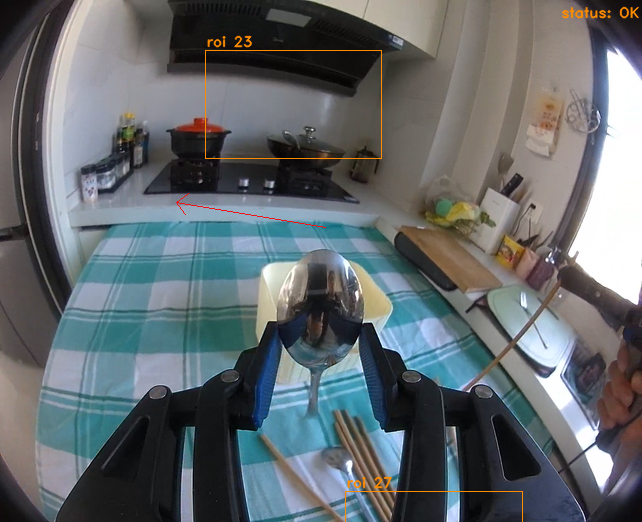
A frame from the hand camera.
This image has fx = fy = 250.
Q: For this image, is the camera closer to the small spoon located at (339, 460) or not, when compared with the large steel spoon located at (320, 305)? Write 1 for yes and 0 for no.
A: 0
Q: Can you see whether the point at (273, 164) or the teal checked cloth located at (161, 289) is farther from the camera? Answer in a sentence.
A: I'd go with the point at (273, 164).
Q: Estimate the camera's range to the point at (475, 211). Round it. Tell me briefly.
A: Roughly 0.81m.
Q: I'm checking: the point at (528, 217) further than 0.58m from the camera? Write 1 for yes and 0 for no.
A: 1
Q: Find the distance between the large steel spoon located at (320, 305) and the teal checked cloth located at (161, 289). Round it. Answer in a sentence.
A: That's roughly 0.43m.
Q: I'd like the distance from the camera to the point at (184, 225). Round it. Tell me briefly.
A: About 0.60m.
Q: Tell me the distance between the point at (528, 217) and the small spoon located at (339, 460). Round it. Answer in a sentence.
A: That's roughly 1.07m.
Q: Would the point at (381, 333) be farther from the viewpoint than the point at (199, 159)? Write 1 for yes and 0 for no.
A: 0
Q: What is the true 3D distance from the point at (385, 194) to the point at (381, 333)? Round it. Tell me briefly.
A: ~0.86m
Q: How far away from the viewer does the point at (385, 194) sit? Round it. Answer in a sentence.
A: It's 1.14m away.
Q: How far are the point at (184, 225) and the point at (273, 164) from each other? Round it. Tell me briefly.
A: roughly 0.68m
